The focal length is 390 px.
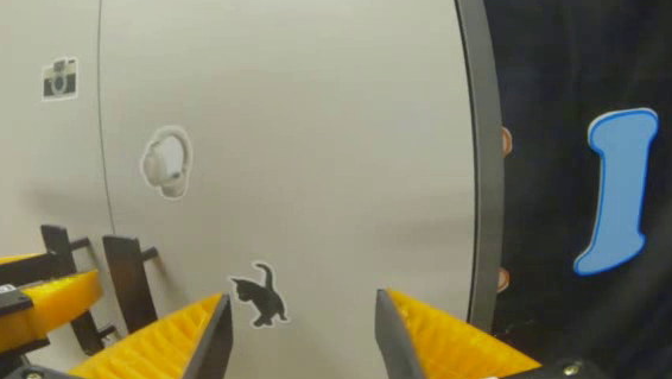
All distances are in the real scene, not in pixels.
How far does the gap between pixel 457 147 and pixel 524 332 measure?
1.732ft

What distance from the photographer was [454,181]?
196 mm

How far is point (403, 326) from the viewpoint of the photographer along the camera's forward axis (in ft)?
0.401

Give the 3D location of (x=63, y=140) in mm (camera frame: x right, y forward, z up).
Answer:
(-210, 238, 36)

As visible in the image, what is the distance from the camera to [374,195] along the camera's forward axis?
0.206 m

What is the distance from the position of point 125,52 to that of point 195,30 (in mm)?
59

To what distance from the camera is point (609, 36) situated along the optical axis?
0.405 m

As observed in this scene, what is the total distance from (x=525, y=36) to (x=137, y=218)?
0.510 metres

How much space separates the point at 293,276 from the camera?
226 mm

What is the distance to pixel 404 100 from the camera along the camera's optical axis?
193 mm

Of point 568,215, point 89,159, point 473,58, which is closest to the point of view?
point 473,58

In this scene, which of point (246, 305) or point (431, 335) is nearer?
point (431, 335)

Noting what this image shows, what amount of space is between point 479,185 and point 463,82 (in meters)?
0.062

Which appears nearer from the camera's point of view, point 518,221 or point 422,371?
point 422,371

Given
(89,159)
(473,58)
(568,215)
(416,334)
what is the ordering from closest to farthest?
(416,334)
(473,58)
(89,159)
(568,215)

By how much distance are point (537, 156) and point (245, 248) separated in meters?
0.423

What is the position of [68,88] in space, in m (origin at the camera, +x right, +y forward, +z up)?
(-0.204, 0.227, 0.081)

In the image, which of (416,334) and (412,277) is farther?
(412,277)

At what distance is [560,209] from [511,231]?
0.276ft

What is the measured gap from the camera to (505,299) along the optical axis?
53.4 cm

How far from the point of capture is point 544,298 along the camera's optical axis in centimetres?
52.4

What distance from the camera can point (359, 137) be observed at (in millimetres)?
201

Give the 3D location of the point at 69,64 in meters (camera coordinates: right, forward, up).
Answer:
(-0.204, 0.223, 0.102)
